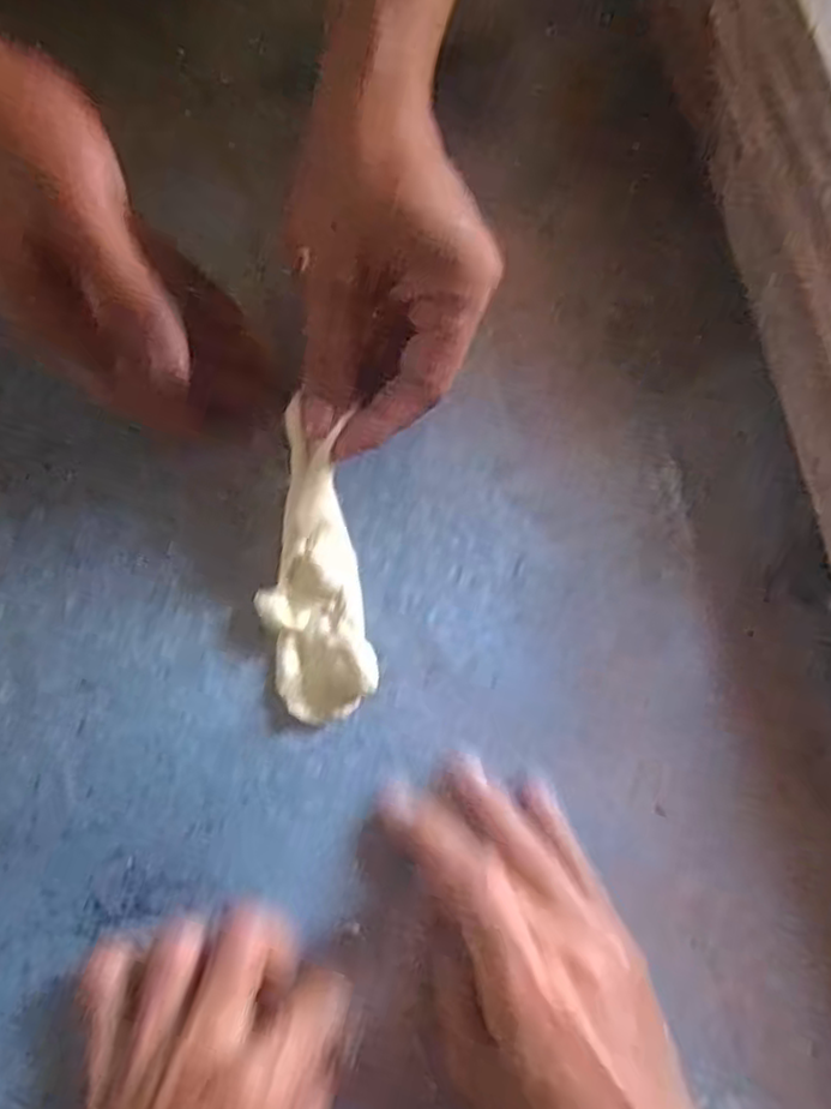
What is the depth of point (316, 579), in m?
0.35
